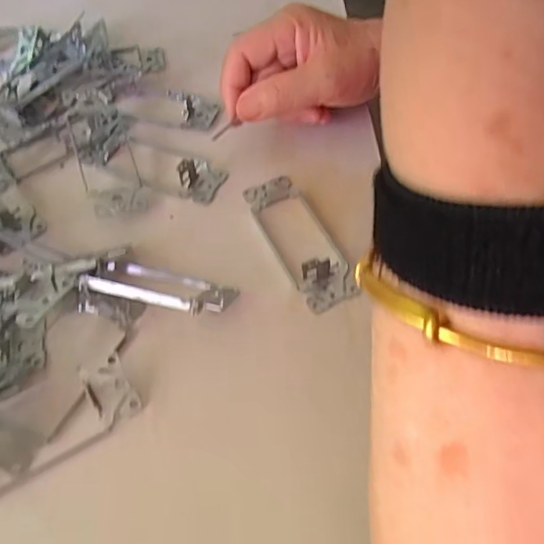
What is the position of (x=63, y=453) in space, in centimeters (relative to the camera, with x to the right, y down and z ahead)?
(-10.3, 9.0, 27.6)

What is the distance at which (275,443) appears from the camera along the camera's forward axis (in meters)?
0.278

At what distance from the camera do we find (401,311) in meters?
0.110

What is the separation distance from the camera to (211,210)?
14.01 inches

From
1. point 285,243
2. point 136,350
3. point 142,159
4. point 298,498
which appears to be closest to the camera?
point 298,498

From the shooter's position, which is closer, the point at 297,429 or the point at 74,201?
the point at 297,429

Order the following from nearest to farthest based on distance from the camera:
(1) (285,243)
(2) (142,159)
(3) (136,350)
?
1. (3) (136,350)
2. (1) (285,243)
3. (2) (142,159)

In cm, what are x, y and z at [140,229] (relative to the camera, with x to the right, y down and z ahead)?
(-8.4, -2.7, 34.5)

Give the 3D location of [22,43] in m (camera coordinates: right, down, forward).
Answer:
(-0.192, -0.176, 0.413)

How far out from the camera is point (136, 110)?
0.411 m

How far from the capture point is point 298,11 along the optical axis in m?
0.344

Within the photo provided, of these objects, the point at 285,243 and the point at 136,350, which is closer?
the point at 136,350

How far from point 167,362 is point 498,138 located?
24.6 centimetres

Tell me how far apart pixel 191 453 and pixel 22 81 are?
32.7cm

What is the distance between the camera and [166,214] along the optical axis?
0.356 m

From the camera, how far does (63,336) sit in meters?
0.312

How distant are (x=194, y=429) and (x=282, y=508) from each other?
0.059m

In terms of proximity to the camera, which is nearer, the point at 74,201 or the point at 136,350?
the point at 136,350

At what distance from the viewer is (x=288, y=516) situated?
0.258 metres

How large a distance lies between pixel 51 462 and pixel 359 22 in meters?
0.325

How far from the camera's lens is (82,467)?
0.894ft

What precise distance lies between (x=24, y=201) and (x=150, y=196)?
0.271 ft

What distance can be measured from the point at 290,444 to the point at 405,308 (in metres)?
0.186
